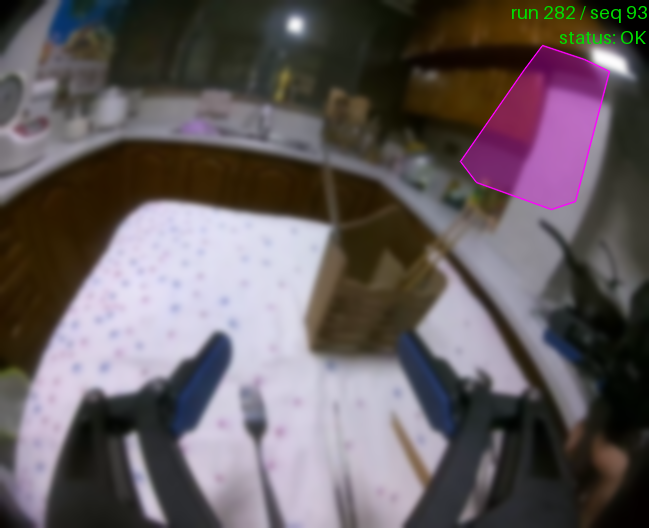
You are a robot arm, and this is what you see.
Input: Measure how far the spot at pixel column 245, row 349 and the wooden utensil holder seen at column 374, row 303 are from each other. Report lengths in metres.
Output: 0.159 m
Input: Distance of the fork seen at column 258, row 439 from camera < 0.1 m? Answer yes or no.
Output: No
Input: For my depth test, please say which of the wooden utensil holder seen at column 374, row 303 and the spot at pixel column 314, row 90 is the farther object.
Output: The spot at pixel column 314, row 90
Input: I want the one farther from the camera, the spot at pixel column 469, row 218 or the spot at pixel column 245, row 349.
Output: The spot at pixel column 469, row 218
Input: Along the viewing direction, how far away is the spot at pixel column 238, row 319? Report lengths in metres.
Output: 0.315 m
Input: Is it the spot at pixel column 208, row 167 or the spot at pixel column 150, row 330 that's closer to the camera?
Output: The spot at pixel column 150, row 330
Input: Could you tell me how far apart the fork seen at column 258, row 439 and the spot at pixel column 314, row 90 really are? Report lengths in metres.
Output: 1.933 m
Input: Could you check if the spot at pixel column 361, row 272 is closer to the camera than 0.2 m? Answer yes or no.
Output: No
